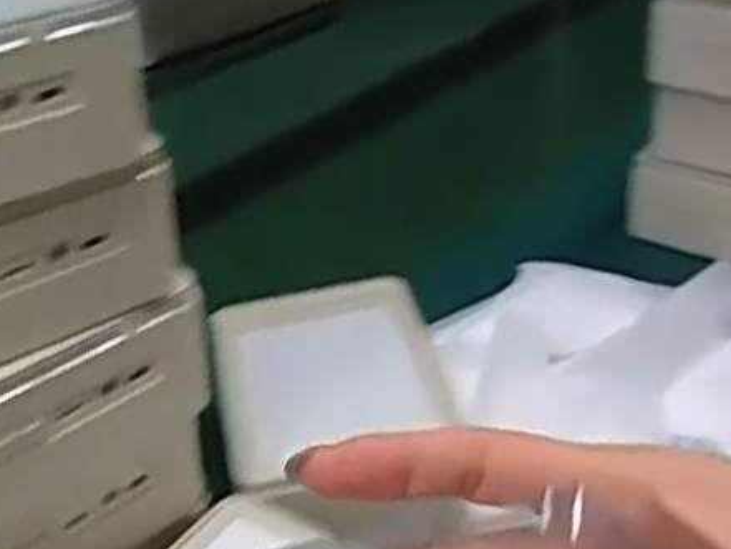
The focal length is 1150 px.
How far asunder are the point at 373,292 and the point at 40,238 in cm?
26.6

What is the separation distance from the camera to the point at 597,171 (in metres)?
1.302

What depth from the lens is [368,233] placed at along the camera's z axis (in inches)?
51.97

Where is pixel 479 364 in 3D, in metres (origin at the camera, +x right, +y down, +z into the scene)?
(0.062, 0.048, 0.630)

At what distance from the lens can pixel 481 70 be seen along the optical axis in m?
1.245

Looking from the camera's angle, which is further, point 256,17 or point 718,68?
point 256,17

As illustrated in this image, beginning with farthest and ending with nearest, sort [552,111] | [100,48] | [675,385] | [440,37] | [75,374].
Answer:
[440,37]
[552,111]
[675,385]
[75,374]
[100,48]

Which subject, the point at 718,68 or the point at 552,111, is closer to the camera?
the point at 718,68

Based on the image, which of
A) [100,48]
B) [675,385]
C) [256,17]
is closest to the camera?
[100,48]

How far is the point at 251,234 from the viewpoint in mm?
1285

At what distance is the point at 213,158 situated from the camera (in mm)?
1228

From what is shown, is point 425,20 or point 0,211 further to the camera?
point 425,20

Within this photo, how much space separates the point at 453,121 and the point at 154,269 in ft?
2.969

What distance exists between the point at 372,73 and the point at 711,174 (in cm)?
70.5

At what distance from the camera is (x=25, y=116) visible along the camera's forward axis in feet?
1.117

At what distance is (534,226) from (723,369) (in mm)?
709

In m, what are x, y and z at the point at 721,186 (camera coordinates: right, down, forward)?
(0.218, -0.054, 0.713)

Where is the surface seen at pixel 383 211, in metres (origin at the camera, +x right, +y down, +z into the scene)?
(0.020, -0.072, 1.309)

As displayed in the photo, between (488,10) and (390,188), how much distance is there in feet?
0.969

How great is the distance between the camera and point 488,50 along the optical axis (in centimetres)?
123.2

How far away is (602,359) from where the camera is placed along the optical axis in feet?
2.046

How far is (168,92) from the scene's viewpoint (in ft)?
3.777

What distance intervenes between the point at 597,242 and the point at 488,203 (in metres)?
0.135
